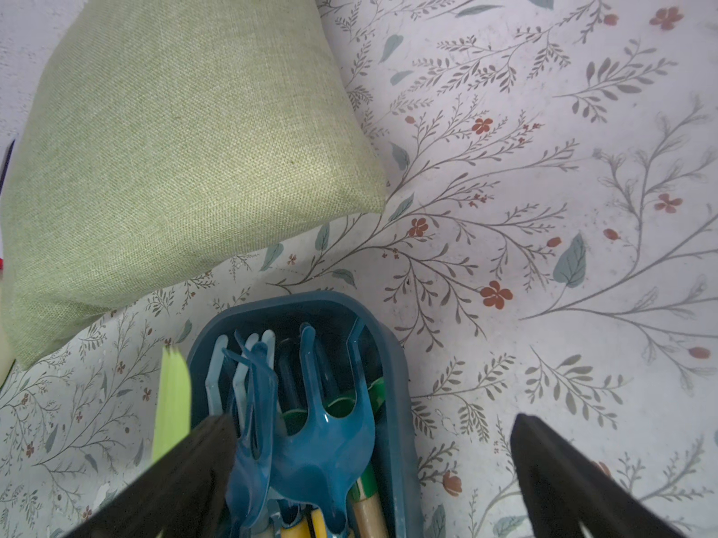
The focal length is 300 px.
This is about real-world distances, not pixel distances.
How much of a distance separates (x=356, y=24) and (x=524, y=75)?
198 mm

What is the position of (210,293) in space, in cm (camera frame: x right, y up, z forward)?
(-16.0, -2.5, 33.4)

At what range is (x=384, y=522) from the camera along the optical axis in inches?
7.45

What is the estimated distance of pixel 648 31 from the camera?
19.4 cm

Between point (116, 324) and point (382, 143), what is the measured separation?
395 millimetres

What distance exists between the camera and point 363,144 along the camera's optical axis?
8.00 inches

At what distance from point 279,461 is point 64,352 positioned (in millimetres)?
451

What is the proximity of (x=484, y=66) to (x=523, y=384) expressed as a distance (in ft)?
0.767

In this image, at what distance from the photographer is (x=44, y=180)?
0.252 m

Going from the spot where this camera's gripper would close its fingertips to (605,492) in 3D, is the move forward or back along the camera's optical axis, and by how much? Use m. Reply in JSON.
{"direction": "back", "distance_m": 0.034}

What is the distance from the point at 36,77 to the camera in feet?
1.602

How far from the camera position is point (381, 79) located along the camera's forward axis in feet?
0.960

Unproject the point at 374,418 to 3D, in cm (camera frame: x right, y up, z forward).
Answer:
(1.1, -9.6, 20.9)

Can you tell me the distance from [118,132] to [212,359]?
167mm

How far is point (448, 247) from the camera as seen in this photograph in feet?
0.739

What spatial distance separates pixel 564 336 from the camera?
18.1cm

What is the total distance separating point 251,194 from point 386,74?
0.186 metres

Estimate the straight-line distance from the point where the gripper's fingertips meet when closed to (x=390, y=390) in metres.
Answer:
0.062

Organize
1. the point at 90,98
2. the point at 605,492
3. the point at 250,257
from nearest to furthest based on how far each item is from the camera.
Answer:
the point at 605,492
the point at 90,98
the point at 250,257

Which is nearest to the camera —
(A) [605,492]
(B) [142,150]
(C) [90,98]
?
(A) [605,492]

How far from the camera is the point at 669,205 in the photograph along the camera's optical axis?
17.0 cm

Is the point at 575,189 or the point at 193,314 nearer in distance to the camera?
the point at 575,189

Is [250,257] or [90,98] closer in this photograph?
[90,98]

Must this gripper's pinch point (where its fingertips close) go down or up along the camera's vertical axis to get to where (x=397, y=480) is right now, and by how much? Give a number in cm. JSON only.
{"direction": "down", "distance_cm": 4.5}

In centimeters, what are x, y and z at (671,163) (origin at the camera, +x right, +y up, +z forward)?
(19.1, 6.0, 17.4)

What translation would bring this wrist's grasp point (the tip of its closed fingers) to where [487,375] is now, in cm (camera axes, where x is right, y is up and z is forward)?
(8.0, -1.7, 10.0)

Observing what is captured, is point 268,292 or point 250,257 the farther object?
point 250,257
